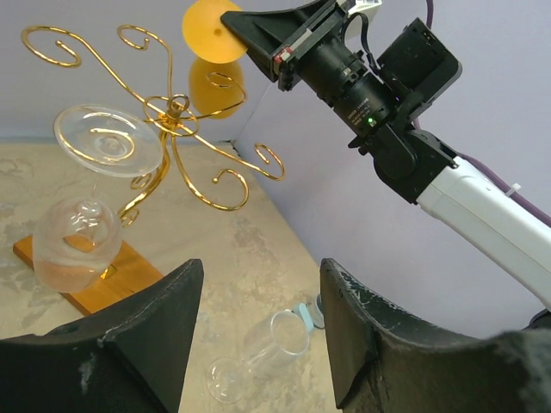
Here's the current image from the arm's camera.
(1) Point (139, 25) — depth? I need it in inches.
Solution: 23.3
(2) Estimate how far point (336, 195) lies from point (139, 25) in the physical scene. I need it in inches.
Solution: 21.2
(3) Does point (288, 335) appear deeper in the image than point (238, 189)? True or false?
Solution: False.
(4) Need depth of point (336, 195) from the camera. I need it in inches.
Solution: 32.4
